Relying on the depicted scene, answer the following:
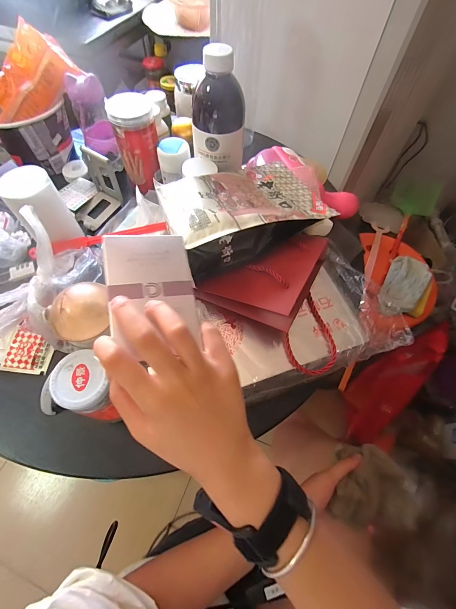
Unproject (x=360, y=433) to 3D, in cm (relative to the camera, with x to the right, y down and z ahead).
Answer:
(40.2, 39.1, 86.5)

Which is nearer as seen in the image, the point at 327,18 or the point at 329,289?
the point at 329,289

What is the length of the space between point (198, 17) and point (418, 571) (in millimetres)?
1553

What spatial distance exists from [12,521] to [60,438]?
831 millimetres

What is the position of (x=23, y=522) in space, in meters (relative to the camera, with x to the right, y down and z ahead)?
(-0.630, 0.670, 0.879)

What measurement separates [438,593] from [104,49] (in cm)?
162.5

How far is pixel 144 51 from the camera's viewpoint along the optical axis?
40.84 inches

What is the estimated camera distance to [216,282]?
37.3 centimetres

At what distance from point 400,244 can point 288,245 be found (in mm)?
544

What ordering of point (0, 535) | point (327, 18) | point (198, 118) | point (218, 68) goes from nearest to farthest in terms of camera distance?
1. point (218, 68)
2. point (198, 118)
3. point (327, 18)
4. point (0, 535)

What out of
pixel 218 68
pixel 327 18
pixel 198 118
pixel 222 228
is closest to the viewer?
pixel 222 228

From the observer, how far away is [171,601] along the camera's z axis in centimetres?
31.1

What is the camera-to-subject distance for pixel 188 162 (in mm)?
448

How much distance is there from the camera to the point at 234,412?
0.741 ft

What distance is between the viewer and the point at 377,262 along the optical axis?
73.3 centimetres

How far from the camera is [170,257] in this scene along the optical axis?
0.28 m

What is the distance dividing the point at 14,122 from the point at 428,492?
1212 millimetres

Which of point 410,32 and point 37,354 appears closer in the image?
point 37,354

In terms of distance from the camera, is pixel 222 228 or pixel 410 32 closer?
pixel 222 228

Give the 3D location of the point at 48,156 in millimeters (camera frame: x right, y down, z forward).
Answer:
(-358, -294, 568)

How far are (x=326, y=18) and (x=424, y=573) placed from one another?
3.925 feet

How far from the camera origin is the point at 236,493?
217mm

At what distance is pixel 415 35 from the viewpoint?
0.47 metres
